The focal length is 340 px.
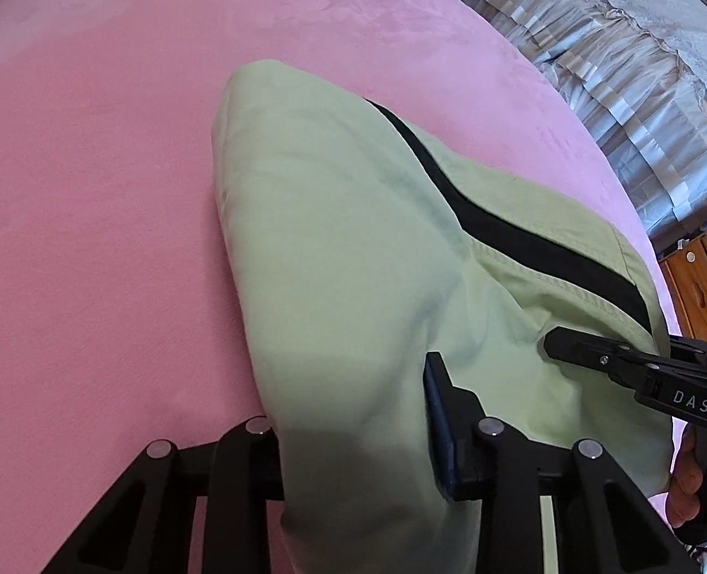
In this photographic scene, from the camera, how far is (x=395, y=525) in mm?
69

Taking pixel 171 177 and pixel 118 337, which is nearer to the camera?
pixel 118 337

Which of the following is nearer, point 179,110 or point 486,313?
point 486,313

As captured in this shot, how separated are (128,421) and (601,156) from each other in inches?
25.73

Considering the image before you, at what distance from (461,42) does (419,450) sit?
602 millimetres

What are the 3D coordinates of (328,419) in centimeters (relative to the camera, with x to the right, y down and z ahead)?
(-0.6, 3.2, 7.6)

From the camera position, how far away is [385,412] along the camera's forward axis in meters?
0.082

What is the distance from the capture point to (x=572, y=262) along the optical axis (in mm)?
171

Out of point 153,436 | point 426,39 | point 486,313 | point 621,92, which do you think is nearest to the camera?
point 153,436

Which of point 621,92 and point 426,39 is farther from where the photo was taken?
point 621,92

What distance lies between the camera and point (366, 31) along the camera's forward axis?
0.356 metres

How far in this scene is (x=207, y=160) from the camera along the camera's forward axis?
0.654 feet

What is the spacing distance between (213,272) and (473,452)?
0.500 feet

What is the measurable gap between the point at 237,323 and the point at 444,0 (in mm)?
863

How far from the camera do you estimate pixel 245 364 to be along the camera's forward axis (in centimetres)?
15.7

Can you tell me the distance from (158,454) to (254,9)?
1.620ft

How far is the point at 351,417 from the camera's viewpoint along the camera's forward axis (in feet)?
0.256

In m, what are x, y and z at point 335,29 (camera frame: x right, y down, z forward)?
(-0.027, -0.324, 0.336)

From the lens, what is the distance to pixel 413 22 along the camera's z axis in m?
0.426

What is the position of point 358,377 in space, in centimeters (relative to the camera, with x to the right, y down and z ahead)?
(0.1, 2.3, 8.4)

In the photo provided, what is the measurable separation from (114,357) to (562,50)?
51.08 inches

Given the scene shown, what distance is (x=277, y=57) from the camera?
27.3 cm

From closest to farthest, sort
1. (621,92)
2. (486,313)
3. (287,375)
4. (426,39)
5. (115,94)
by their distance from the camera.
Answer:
(287,375), (486,313), (115,94), (426,39), (621,92)
